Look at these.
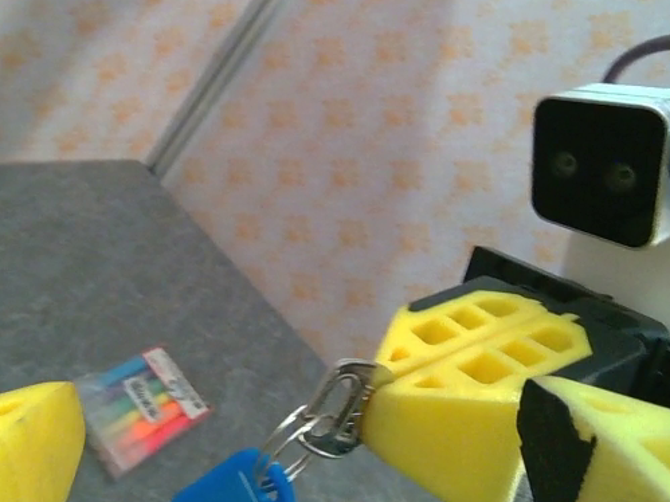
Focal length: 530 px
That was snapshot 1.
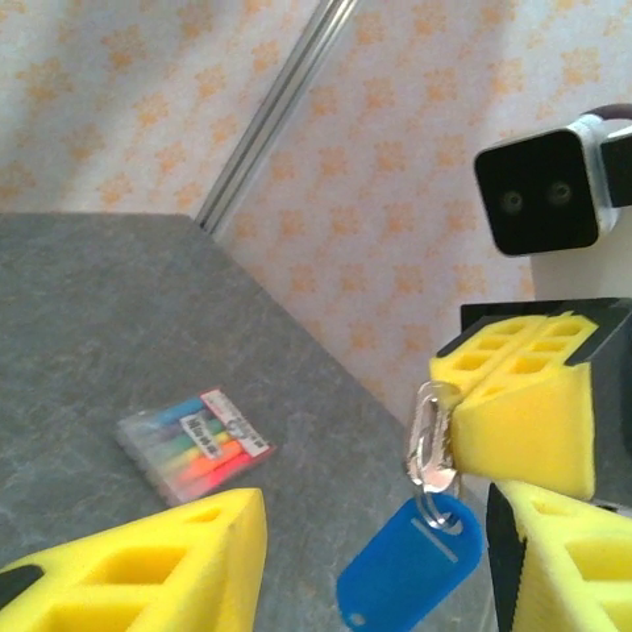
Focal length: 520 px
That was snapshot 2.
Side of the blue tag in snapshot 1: left.
